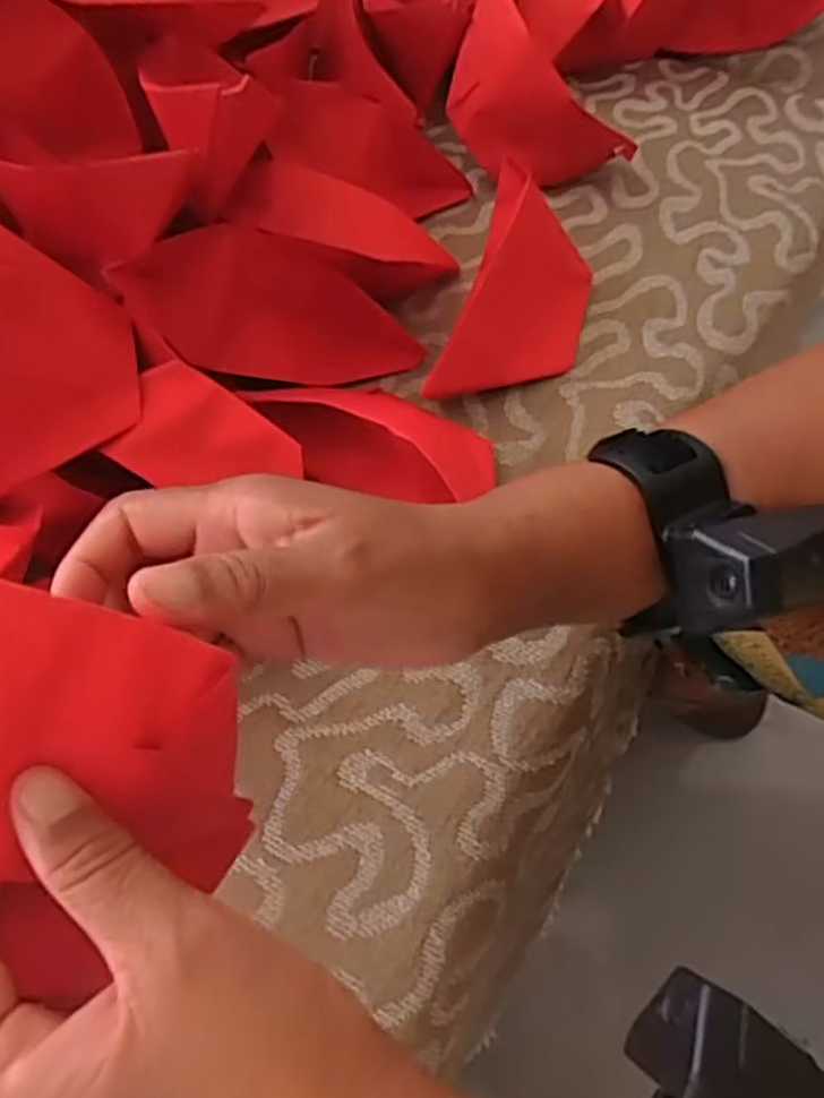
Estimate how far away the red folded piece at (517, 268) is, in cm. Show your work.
Opposite edges: (520, 168), (435, 399)
Actual size ≈ 13.6 cm
Size in the image = sqrt((520 - 435)^2 + (399 - 168)^2) = 246 px
Focal length ≈ 840 px
Depth = focal length * actual size / size in the image = 840 * 13.6 / 246 = 46.4 cm
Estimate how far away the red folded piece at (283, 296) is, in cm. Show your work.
Opposite edges: (109, 281), (403, 326)
Actual size ≈ 16.1 cm
Size in the image = sqrt((403 - 109)^2 + (326 - 281)^2) = 297 px
Depth = focal length * actual size / size in the image = 840 * 16.1 / 297 = 45.5 cm
